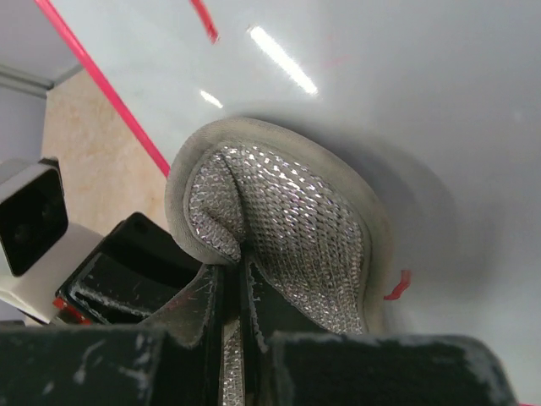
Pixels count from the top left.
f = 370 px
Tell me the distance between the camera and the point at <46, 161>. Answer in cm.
17.9
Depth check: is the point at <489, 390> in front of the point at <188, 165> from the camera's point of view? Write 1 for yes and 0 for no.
1
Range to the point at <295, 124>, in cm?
11.5
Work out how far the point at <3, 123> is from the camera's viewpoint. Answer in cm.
62.5
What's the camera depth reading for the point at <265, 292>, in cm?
9.7
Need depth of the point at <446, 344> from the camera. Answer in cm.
3.4
